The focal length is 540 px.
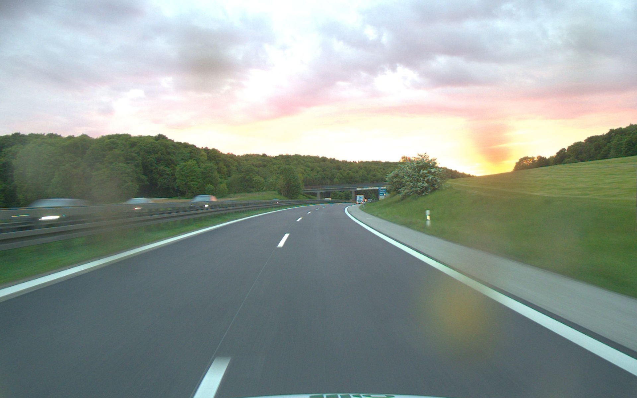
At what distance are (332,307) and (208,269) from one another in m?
4.38

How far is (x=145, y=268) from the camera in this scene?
445 inches

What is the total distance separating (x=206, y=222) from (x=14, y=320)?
21886mm

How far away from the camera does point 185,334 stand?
5.88 m

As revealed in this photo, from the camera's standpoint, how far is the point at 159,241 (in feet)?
56.5

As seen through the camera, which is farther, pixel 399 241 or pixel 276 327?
pixel 399 241

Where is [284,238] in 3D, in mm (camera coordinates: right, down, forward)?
(-1426, 1493, 19588)

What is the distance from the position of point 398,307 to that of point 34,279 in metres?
6.48

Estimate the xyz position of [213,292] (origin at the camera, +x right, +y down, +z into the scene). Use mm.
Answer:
(-1759, 1471, 8532)

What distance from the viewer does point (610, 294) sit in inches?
333

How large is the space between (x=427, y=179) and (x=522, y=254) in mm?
43736

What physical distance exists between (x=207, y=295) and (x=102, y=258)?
5859 millimetres

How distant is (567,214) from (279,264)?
38.8ft

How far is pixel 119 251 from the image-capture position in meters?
14.3

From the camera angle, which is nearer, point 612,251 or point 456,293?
point 456,293

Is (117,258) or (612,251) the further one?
(117,258)

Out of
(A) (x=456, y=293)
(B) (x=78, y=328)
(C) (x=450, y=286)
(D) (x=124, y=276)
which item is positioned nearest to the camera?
(B) (x=78, y=328)

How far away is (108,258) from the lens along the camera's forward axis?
41.6 feet

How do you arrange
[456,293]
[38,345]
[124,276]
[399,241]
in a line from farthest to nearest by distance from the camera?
[399,241], [124,276], [456,293], [38,345]

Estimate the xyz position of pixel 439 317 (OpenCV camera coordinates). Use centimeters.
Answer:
(150, 150, 694)

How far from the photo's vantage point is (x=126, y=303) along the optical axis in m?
7.50

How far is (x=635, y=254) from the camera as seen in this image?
10874mm

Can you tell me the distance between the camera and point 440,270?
11.3 m
